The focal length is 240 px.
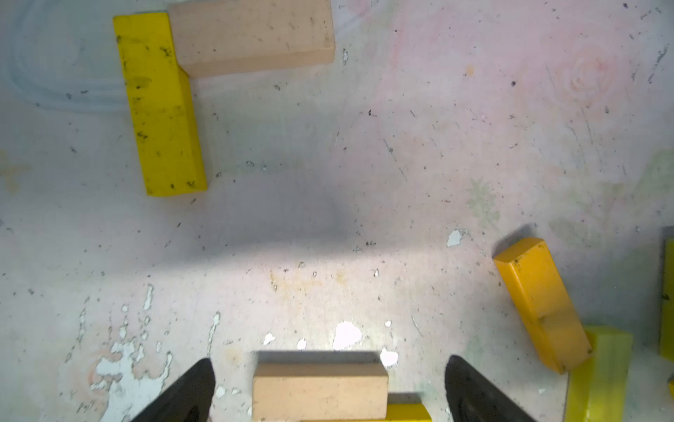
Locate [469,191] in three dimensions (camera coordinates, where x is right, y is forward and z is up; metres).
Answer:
(0.097, 0.163, 0.022)

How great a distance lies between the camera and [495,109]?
159 mm

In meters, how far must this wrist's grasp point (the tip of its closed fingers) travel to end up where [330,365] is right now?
0.081

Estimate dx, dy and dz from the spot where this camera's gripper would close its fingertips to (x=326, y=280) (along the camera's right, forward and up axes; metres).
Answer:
(-0.002, 0.065, 0.016)

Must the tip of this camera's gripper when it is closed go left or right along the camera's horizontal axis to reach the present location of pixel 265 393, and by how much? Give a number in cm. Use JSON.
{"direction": "left", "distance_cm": 4.1}

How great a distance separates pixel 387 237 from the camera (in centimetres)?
16.1

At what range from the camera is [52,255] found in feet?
0.469

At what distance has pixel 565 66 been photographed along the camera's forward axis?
16.1 cm

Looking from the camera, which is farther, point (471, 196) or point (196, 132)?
point (471, 196)

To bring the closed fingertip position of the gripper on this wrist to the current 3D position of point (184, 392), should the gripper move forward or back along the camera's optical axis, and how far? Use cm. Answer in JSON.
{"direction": "back", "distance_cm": 2.1}

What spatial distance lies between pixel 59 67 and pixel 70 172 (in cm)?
5.5

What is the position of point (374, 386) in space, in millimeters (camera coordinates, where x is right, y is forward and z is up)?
(30, 159, -100)

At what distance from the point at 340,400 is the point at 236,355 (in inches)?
2.98

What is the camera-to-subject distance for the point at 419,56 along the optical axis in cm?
15.1

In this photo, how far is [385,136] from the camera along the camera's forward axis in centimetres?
15.4

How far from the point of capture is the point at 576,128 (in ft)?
0.544

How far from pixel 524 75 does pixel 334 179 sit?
0.473ft

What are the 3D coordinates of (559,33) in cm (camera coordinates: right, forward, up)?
(15.3, 15.8, 12.0)

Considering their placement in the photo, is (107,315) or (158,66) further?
(107,315)

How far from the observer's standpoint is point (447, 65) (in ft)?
0.504

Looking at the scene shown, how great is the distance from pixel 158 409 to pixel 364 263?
121 mm

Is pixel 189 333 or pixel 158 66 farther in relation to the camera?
pixel 189 333

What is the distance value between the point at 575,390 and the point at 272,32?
0.308 metres

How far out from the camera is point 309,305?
0.527 ft

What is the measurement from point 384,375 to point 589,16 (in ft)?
0.869
